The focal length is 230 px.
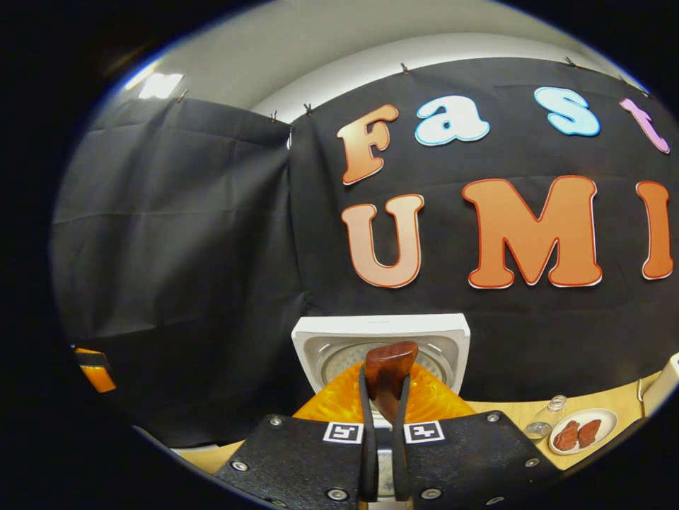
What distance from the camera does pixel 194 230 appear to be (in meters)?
0.68

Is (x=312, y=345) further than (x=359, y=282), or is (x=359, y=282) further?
(x=359, y=282)

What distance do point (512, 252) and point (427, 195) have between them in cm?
29.4

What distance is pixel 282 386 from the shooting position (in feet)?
2.63

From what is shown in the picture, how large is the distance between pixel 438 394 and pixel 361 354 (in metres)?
0.20

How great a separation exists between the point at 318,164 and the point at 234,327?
0.81 m

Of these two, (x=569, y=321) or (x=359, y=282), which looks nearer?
(x=569, y=321)

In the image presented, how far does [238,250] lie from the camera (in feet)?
2.64

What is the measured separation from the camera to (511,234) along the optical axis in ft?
1.43

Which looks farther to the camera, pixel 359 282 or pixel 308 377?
pixel 359 282

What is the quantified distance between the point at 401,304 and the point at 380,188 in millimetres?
426

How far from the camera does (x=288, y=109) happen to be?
103.5 cm

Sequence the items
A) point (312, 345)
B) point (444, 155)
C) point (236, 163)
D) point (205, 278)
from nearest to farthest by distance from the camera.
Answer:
point (312, 345) < point (444, 155) < point (205, 278) < point (236, 163)

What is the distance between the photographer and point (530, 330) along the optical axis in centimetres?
39.7

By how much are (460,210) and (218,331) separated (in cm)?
88.8

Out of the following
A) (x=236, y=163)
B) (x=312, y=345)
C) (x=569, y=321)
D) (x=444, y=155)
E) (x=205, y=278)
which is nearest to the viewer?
(x=312, y=345)

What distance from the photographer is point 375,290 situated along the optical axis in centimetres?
73.6

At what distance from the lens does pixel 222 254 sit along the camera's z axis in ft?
2.48

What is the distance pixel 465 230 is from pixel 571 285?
33.9 cm

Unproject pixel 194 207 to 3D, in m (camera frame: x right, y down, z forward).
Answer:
(-0.533, -0.189, 0.681)

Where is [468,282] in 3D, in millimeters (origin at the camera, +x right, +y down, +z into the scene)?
(333, 81, 519)

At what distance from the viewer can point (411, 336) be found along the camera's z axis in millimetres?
232

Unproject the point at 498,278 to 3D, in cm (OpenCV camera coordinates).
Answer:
(39.1, 6.5, 46.0)
